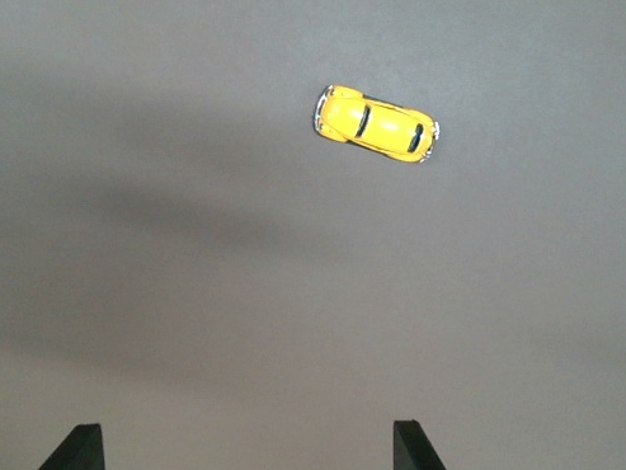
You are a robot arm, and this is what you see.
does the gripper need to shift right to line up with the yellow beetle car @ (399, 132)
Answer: yep
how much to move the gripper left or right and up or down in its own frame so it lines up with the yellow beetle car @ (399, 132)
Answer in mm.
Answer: right: 114 / up: 129
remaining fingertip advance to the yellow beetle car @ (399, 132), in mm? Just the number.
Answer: 274
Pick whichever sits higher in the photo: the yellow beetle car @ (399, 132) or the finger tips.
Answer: the yellow beetle car @ (399, 132)
